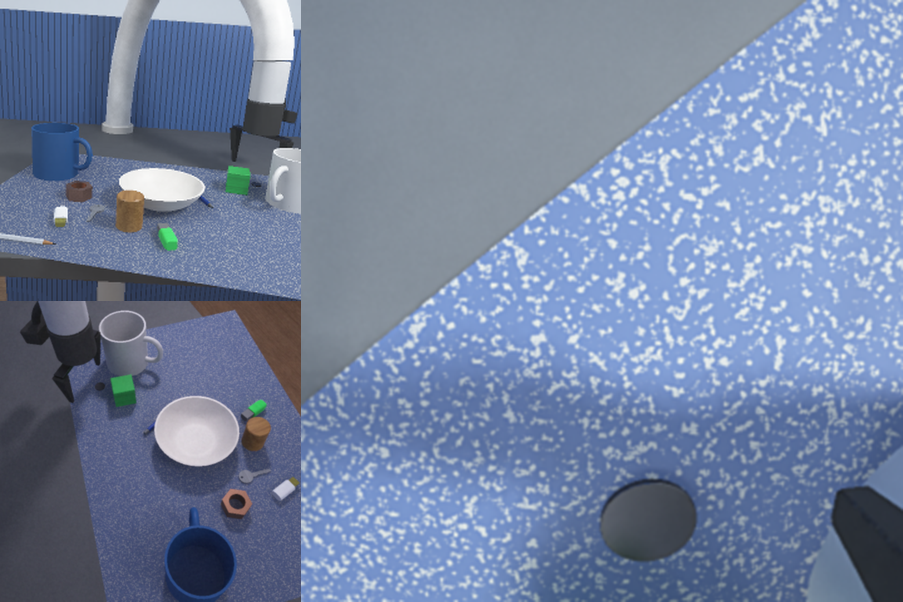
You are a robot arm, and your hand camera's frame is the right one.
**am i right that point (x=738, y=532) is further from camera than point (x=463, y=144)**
yes

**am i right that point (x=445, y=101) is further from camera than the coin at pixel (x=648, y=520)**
no

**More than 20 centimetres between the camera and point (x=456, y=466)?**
no

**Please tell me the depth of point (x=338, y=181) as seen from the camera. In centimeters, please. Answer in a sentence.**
The camera is separated from point (x=338, y=181) by 11.0 centimetres.

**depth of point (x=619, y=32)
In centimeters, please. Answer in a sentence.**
The photo places point (x=619, y=32) at a depth of 10.7 centimetres.

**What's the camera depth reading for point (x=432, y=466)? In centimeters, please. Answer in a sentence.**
Point (x=432, y=466) has a depth from the camera of 12.5 centimetres.

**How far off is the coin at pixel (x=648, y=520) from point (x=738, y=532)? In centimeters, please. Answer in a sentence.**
The vector from point (x=738, y=532) to the coin at pixel (x=648, y=520) has a length of 2.1 centimetres.

